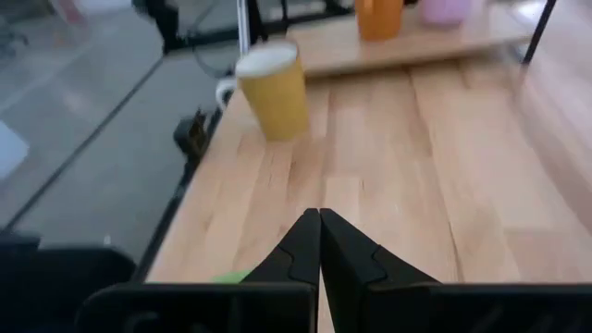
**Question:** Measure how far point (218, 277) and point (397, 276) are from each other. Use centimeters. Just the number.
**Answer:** 30.0

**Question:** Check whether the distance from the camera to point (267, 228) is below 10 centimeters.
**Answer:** No.

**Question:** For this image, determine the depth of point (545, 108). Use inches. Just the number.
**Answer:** 15.6

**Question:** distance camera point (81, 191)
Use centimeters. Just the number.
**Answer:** 179.5

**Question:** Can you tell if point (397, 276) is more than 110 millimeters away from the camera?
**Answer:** No.

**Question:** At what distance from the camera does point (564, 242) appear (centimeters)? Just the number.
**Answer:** 27.5

